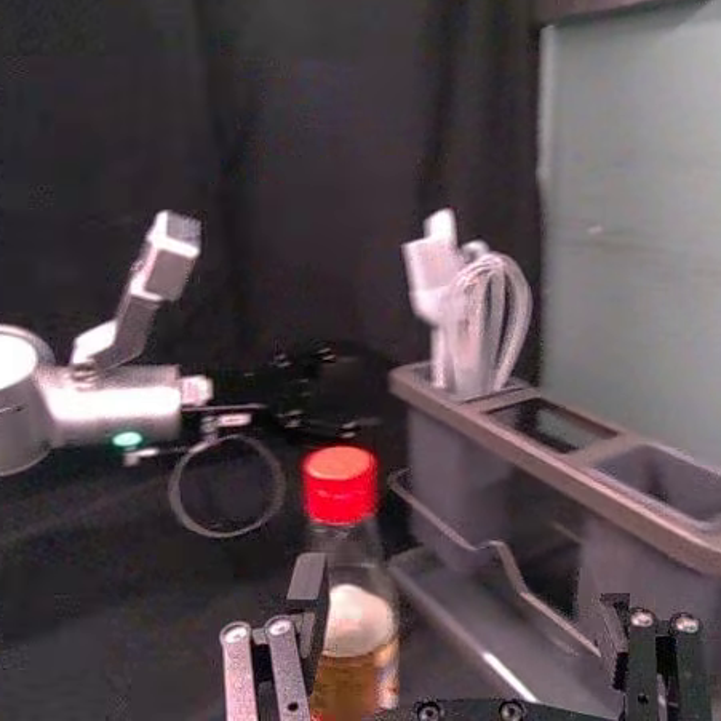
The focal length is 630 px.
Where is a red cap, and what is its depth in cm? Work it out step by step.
Location: (339, 474)
Endpoints: (339, 446), (339, 523)
Size in the image = 523 − 446 = 77 px
Real size ≈ 3.3 cm
Distance = focal length × real size ÷ size in the image = 630 × 3.3 ÷ 77 = 27.0 cm
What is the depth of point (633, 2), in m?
0.79
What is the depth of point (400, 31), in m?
0.87
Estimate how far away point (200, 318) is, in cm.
87.5
